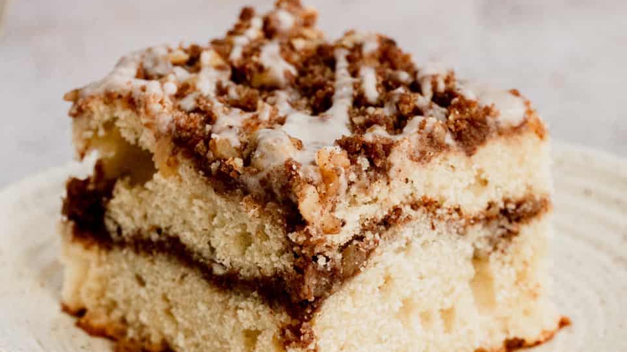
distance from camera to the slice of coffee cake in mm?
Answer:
423
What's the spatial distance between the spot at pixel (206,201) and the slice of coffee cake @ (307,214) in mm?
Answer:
29
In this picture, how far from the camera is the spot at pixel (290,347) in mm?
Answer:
434
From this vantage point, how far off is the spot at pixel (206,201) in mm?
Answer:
446
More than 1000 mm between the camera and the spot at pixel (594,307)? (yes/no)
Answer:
no
